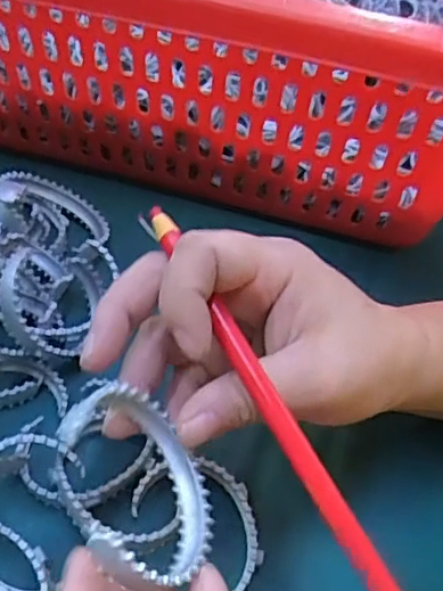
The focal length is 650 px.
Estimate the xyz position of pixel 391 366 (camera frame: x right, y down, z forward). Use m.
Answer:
(0.063, 0.027, 0.252)

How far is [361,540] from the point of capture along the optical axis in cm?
21.2

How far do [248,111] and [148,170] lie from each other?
3.60 inches

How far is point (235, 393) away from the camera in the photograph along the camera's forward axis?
234 mm

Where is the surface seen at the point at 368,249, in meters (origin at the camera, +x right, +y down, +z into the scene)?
(0.088, -0.027, 0.411)

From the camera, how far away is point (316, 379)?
9.23 inches

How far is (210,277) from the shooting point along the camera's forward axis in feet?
0.74

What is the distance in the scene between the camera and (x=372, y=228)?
1.279ft

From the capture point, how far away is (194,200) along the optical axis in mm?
427

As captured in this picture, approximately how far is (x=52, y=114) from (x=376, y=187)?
0.631 feet

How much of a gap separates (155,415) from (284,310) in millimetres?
61

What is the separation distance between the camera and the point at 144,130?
38.0cm

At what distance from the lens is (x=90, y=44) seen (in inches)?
13.23

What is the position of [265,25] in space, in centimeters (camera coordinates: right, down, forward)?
(1.7, -11.0, 27.8)

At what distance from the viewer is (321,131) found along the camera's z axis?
1.101 ft

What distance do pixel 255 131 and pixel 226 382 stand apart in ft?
0.55
